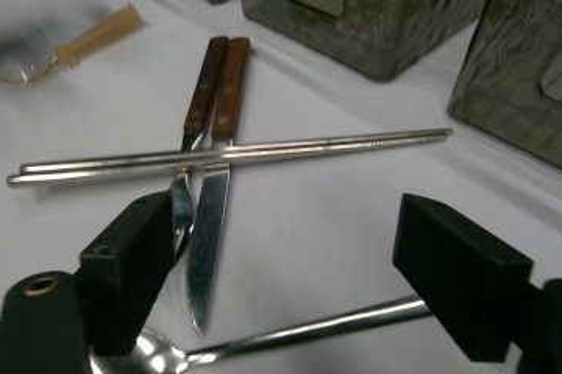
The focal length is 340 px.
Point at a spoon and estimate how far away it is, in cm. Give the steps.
Pixel: (24, 72)
Opposite edges: (3, 81), (139, 18)
Apparent span = √((139 - 3)² + (81 - 18)²) = 150 px
Physical span ≈ 12.9 cm
Depth = focal length × physical span / apparent span = 340 × 12.9 / 150 = 29.2 cm
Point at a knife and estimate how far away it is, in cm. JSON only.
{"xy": [208, 223], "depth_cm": 16.7}
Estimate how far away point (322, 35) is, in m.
0.226
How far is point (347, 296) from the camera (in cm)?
13.9
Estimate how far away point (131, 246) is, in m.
0.070
